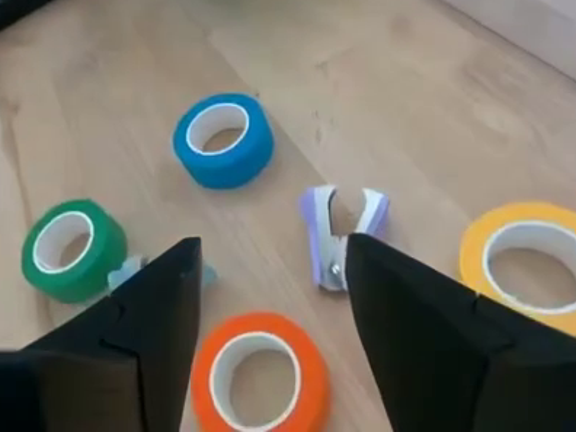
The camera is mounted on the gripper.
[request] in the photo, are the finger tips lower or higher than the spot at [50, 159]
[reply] lower
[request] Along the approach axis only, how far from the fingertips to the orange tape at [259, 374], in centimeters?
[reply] about 8.9cm
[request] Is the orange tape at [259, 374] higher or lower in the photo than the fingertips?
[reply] lower
